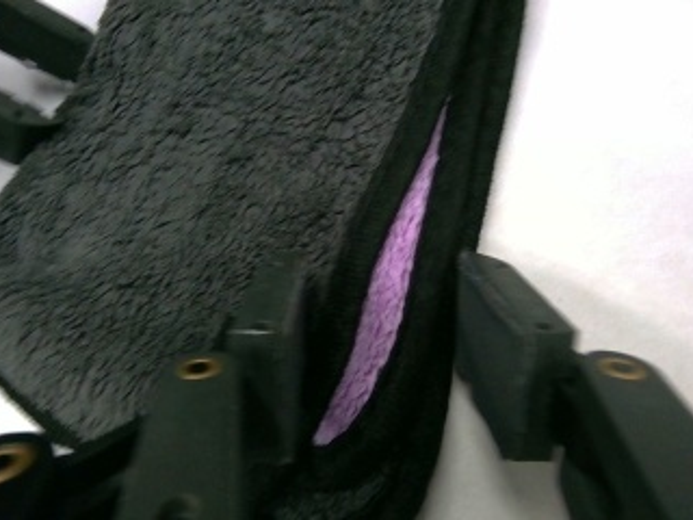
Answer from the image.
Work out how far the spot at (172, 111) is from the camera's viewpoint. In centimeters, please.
~14.5 centimeters
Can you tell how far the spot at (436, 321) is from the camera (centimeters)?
~9.4 centimeters
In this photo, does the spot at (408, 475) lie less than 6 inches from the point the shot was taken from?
yes
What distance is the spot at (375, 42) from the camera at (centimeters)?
~13.3 centimeters
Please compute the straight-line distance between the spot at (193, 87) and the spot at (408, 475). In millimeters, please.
~126 millimeters
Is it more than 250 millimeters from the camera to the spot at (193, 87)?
no
